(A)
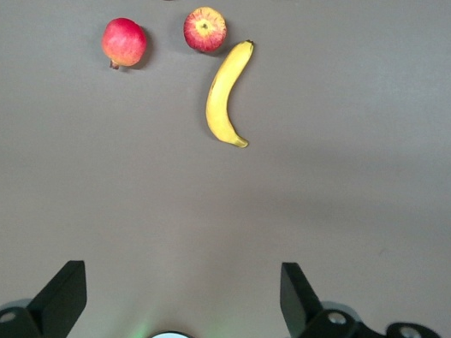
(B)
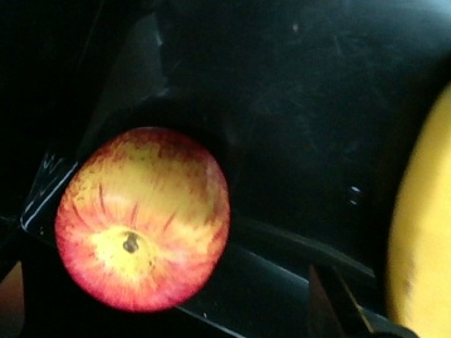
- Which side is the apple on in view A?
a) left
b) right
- a
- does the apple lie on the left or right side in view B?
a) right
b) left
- b
